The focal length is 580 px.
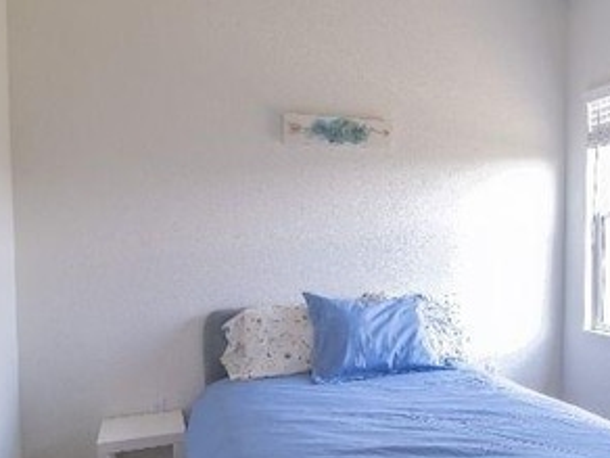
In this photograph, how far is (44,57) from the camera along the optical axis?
303cm

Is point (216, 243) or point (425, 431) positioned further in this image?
point (216, 243)

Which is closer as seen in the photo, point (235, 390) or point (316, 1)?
point (235, 390)

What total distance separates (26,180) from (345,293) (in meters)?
1.64

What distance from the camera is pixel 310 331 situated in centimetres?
300

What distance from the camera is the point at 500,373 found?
3516 millimetres

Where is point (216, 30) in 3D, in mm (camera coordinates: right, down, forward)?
(-415, -998, 3202)

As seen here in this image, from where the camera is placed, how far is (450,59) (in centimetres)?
351

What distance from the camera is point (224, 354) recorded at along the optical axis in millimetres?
3025

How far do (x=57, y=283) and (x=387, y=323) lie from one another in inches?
62.2

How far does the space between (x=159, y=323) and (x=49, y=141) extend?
0.99m

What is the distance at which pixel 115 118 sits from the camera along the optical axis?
3085 millimetres

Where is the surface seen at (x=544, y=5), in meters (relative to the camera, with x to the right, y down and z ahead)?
(1.55, -1.43, 3.67)

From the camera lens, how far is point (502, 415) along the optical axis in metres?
2.09

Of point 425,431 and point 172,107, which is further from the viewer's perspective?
point 172,107

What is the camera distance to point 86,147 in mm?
3051

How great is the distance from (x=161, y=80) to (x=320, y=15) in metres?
0.92

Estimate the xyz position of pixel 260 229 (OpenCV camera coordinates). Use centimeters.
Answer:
(-21, 1, 322)

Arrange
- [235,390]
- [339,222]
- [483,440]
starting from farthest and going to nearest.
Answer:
[339,222] > [235,390] > [483,440]

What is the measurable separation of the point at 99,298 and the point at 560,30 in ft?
10.4

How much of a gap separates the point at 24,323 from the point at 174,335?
655mm

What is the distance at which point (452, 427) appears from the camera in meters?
2.00

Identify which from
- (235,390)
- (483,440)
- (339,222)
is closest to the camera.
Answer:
(483,440)
